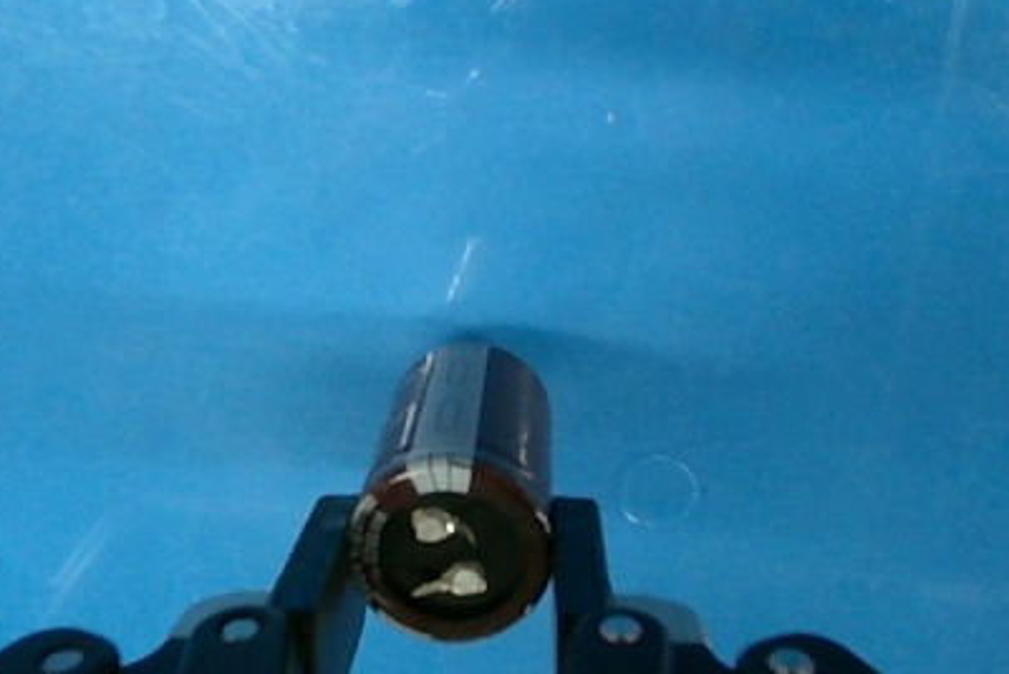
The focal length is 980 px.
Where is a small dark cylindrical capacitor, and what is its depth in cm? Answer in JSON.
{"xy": [447, 526], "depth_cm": 13.9}
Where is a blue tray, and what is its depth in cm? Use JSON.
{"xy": [185, 59], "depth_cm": 17.9}
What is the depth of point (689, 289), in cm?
18.7
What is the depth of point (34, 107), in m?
0.183
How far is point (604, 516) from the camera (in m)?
0.202
